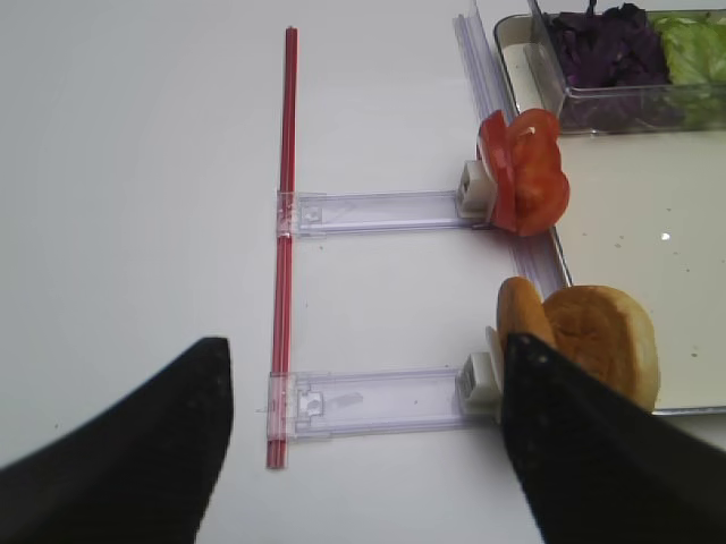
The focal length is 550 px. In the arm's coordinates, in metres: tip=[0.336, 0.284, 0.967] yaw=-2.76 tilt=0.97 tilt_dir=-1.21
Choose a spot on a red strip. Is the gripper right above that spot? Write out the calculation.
Red strip: pixel (284, 283)
Where the gripper would land: (356, 521)
Error right in the picture ≈ -0.047 m
Error up in the picture ≈ 0.145 m
Picture right, in the arm's axes = (cos(yaw), sin(yaw)) = (cos(-2.76), sin(-2.76)) = (-0.928, -0.372)
Picture up, in the arm's axes = (-sin(yaw), cos(yaw)) = (0.372, -0.928)
Move = error right × picture right + error up × picture up = -0.047 × (-0.928, -0.372) + 0.145 × (0.372, -0.928) = (0.098, -0.117) m
Goal = tip + move = (0.336, 0.284) + (0.098, -0.117) = (0.434, 0.167) m
Length of the move = √(0.098² + (-0.117)²) = 0.153 m
Lined up (within 0.02 m)? 0.153 ≥ 0.02, so no
